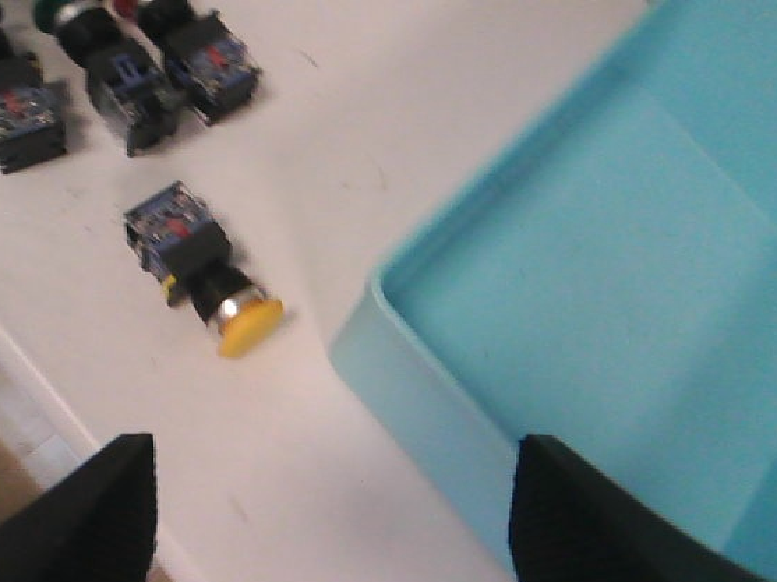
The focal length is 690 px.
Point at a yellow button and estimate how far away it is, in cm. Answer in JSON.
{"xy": [257, 320], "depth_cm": 31.5}
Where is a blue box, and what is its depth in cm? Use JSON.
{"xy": [592, 300], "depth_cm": 40.1}
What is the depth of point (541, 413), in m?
0.370
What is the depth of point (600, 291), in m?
0.405
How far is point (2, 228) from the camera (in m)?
0.323
